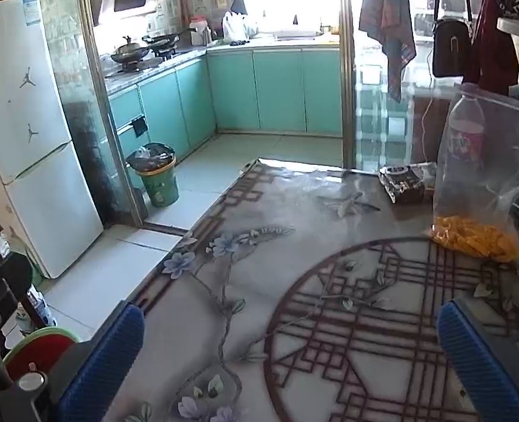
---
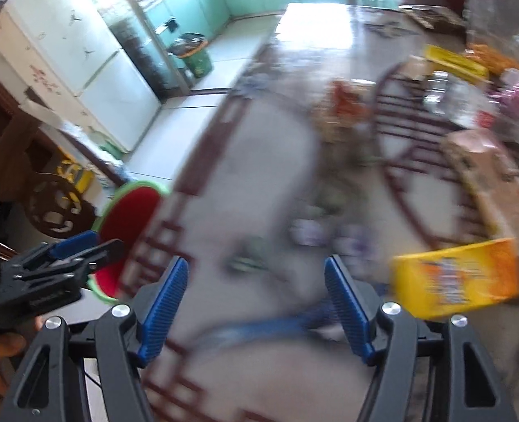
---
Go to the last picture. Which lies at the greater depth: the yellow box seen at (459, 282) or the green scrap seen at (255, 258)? the green scrap
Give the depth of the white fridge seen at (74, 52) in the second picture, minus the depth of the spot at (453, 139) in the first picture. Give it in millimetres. 428 mm
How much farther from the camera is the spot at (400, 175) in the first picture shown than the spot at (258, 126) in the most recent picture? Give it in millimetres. 371 mm
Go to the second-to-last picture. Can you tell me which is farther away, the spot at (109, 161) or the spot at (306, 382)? the spot at (109, 161)
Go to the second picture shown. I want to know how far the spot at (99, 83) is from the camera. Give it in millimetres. approximately 1214 mm
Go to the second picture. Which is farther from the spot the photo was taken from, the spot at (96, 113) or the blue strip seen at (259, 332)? the spot at (96, 113)
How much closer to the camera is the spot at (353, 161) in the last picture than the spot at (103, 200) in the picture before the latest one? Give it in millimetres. 1870 mm
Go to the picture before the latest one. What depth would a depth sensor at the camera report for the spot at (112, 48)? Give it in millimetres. approximately 2467 mm
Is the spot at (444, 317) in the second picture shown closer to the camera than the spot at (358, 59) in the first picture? yes
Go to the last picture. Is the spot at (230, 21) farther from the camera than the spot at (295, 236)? yes
